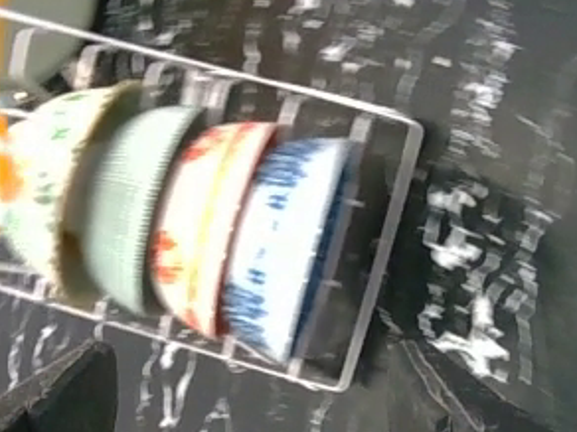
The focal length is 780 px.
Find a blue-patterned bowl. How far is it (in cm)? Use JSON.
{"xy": [289, 217], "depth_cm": 33.5}
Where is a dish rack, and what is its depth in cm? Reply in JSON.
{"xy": [386, 139], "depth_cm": 43.4}
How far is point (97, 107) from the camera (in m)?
0.35
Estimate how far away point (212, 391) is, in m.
0.53
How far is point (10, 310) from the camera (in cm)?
77.8
